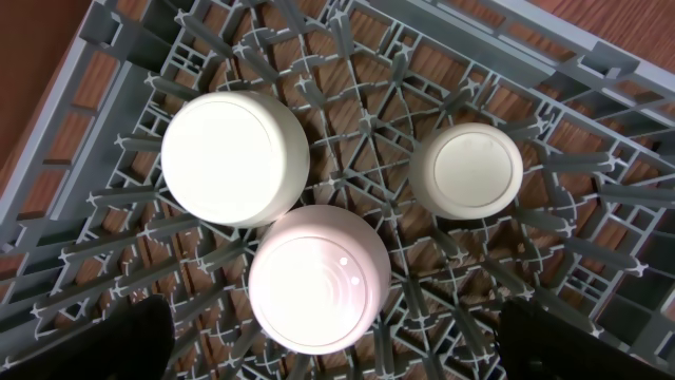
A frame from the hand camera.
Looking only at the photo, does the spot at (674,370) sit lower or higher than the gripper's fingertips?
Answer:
lower
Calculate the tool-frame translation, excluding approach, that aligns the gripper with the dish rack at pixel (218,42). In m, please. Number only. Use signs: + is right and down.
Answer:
-0.107, -0.063
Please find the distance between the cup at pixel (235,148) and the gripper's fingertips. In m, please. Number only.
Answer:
0.183
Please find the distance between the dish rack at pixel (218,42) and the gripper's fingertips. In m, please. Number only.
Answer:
0.291
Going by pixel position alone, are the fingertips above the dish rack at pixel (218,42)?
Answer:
no
